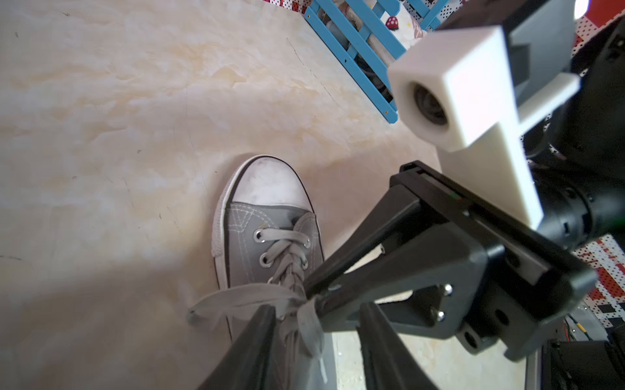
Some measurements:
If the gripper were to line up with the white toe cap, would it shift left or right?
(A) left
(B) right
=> A
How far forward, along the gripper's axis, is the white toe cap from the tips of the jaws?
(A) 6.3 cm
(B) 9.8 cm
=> B
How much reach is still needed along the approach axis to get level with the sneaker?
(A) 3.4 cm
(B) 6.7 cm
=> B
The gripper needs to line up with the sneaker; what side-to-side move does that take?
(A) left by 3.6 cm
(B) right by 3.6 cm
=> A
